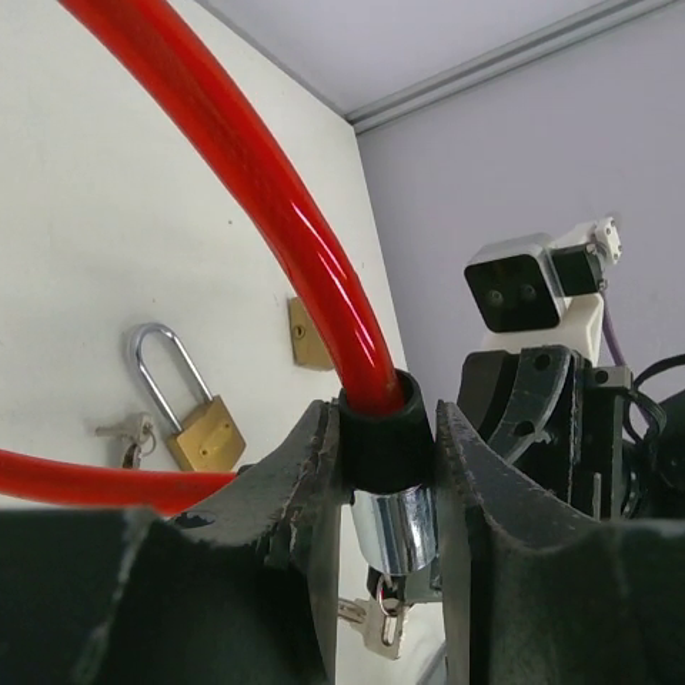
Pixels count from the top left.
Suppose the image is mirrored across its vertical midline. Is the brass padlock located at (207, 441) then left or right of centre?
Right
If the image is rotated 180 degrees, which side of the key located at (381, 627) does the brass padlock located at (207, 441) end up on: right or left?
Right
